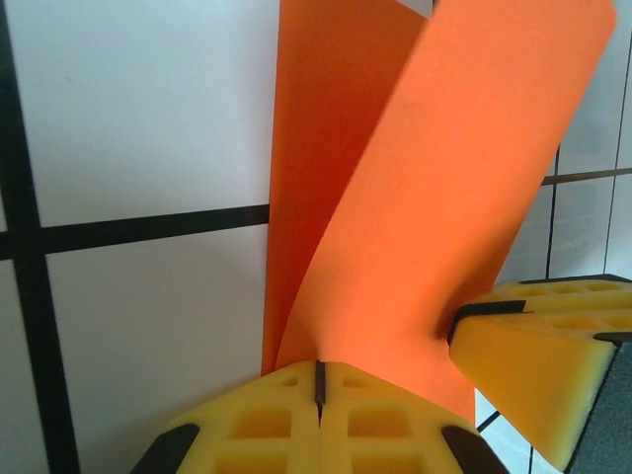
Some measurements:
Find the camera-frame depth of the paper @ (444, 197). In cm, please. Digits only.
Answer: 11.0
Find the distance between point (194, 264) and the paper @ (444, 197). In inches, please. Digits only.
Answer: 2.8
